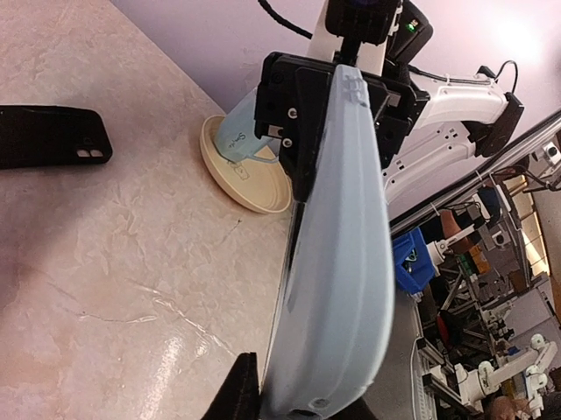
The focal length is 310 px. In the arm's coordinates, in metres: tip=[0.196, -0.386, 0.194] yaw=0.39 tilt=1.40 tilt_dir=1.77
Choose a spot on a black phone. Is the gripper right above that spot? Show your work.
Black phone: at (39, 136)
Going straight down, the gripper lands at: (107, 407)
Gap right in the image: about -0.169 m
Gap up in the image: about 0.196 m
Image right, in the arm's axes = (cos(yaw), sin(yaw)) = (cos(0.39), sin(0.39)) = (0.925, 0.380)
Image up, in the arm's axes = (-sin(yaw), cos(yaw)) = (-0.380, 0.925)
Move = gap right * image right + gap up * image up = -0.169 * (0.925, 0.380) + 0.196 * (-0.380, 0.925) = (-0.231, 0.117) m
Target = tip + move = (0.196, -0.386) + (-0.231, 0.117) = (-0.035, -0.269) m
Distance to move = sqrt((-0.231)^2 + 0.117^2) = 0.259 m
Lined up (within 0.02 m)? 0.259 >= 0.02, so no
